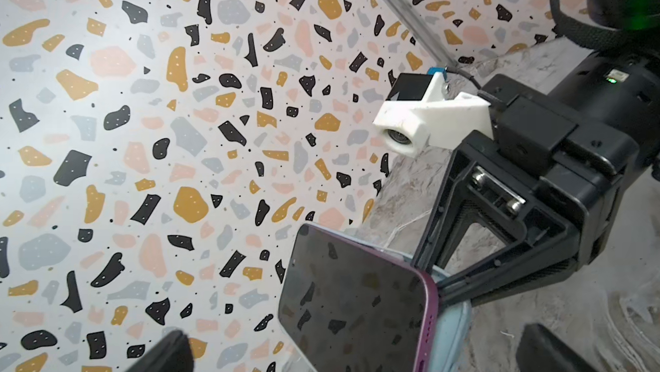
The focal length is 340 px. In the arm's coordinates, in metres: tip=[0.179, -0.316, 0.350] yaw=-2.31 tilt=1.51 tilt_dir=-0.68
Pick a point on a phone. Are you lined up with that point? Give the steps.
Phone: at (358, 303)
Going straight down, the gripper lands: below the image
Error right in the image ≈ -0.039 m
Error up in the image ≈ 0.059 m
Image right, in the arm's axes = (cos(yaw), sin(yaw)) = (cos(-2.31), sin(-2.31)) = (-0.674, -0.739)
Image up, in the arm's axes = (-sin(yaw), cos(yaw)) = (0.739, -0.674)
Move = error right * image right + error up * image up = -0.039 * (-0.674, -0.739) + 0.059 * (0.739, -0.674) = (0.070, -0.011) m
New position = tip + move = (0.179, -0.316) + (0.070, -0.011) = (0.249, -0.327) m
Distance to move = sqrt(0.070^2 + (-0.011)^2) = 0.071 m
Lined up (within 0.02 m)? 0.071 >= 0.02, so no
